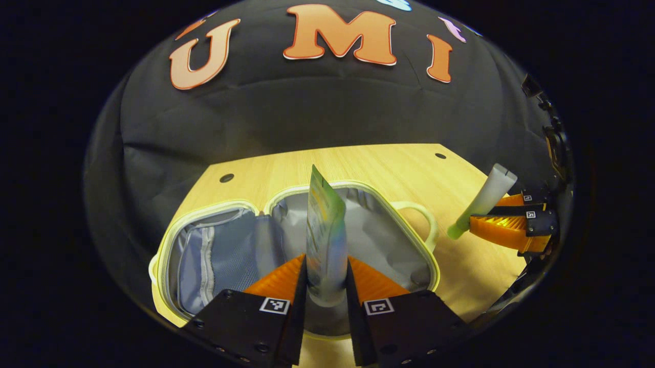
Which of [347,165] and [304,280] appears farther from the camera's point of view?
[347,165]

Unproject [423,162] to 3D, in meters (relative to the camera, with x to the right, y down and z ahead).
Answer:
(0.251, -0.069, 0.366)

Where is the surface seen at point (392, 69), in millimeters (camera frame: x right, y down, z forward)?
(151, -306, 261)

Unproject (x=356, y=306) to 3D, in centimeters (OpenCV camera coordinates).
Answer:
(1.6, 7.4, 6.3)

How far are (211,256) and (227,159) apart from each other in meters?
0.33

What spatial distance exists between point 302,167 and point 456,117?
528 millimetres

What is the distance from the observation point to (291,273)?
0.328 ft

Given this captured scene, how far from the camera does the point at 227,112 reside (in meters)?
0.30

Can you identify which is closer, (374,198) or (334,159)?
(374,198)

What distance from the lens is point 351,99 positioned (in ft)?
1.05

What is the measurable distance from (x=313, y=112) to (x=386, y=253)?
343mm

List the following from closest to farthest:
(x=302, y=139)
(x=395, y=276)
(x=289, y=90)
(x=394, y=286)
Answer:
1. (x=394, y=286)
2. (x=395, y=276)
3. (x=289, y=90)
4. (x=302, y=139)

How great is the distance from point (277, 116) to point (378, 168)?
0.876ft

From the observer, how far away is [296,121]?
1.137ft

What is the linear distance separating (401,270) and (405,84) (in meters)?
0.43

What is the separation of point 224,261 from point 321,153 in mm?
350

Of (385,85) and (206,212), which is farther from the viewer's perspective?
(385,85)

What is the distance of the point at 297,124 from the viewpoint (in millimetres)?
353

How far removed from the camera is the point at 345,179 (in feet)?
1.04

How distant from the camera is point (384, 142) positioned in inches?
17.39

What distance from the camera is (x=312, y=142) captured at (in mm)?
404

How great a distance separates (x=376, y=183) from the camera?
0.31 metres

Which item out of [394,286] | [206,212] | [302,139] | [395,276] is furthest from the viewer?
[302,139]
